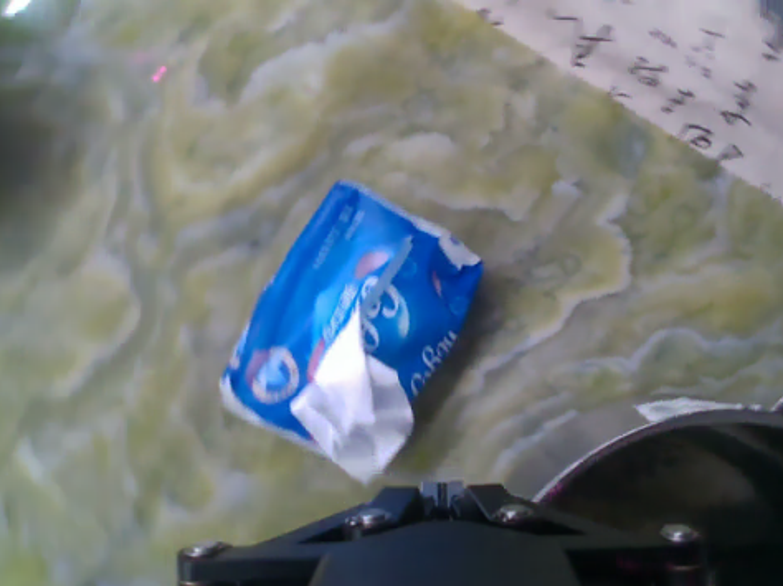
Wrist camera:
From the image, the width of the blue tissue packet is estimated at 106 mm.
The blue tissue packet appears at a camera distance of 404 mm.
